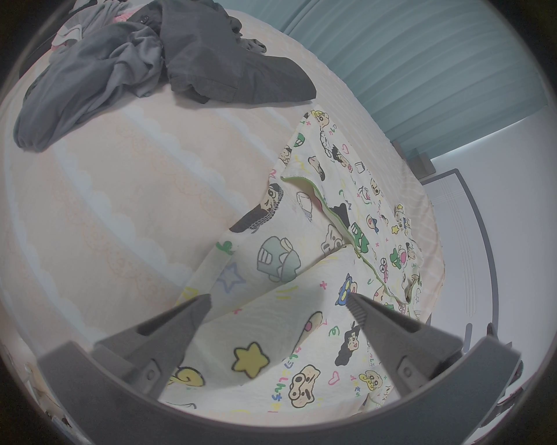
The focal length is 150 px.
So how far is the point at (x=337, y=189) from the point at (x=269, y=164) (meters)? Format: JSON Answer: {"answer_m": 0.10}
Let me know the depth of the point at (x=269, y=164). Measure in meters. Format: JSON Answer: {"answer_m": 0.16}
Find the depth of the point at (x=336, y=334). Measure in meters. Format: JSON Answer: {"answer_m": 0.15}
How far off is the point at (x=260, y=103) from the point at (x=336, y=334) (meters)? Format: JSON Answer: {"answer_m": 0.32}
I'm trying to figure out if the point at (x=379, y=128) or the point at (x=260, y=103) is closer to the camera. Which? Format: JSON Answer: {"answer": "point at (x=260, y=103)"}
How far does the point at (x=379, y=128) sit from the point at (x=409, y=257) (meters)? Format: JSON Answer: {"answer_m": 0.97}
